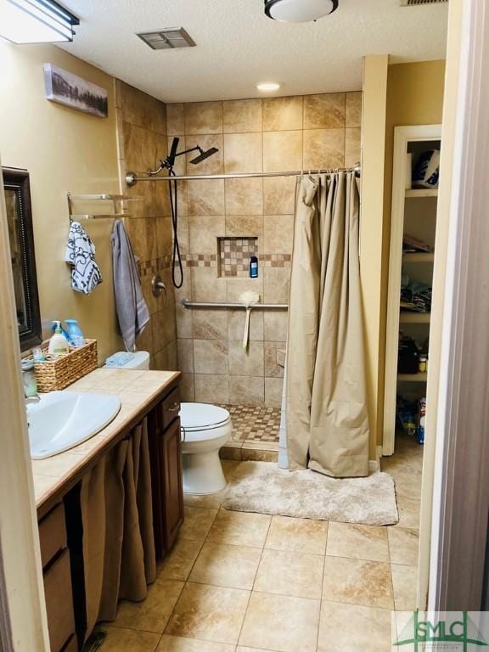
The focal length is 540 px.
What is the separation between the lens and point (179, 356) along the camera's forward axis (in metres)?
4.45

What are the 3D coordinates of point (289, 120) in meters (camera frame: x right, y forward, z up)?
(0.32, 3.87, 1.46)

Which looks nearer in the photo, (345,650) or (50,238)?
(345,650)

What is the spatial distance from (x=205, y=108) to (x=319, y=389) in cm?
222

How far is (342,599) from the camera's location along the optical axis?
90.8 inches

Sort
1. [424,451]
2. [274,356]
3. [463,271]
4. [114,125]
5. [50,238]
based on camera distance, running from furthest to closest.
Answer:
[274,356] > [114,125] > [50,238] > [424,451] > [463,271]

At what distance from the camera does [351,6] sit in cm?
215

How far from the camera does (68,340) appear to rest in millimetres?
2607

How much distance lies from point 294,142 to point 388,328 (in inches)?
60.0

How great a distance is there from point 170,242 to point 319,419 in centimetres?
181

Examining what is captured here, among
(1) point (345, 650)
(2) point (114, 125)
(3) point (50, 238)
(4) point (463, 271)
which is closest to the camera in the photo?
(4) point (463, 271)

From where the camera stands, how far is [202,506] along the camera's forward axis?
3.03 m

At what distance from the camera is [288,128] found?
3879 mm

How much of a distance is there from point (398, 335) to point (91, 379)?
1973 millimetres

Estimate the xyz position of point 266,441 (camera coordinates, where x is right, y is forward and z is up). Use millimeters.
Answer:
(146, 3682, -784)

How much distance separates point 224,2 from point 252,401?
2.94 meters

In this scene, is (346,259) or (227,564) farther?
(346,259)

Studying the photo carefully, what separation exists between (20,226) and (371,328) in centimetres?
197

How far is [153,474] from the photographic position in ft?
7.98

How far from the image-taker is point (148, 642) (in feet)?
6.86

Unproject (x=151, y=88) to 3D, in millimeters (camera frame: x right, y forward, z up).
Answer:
(-599, 3506, 1529)

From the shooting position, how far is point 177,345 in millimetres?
4422
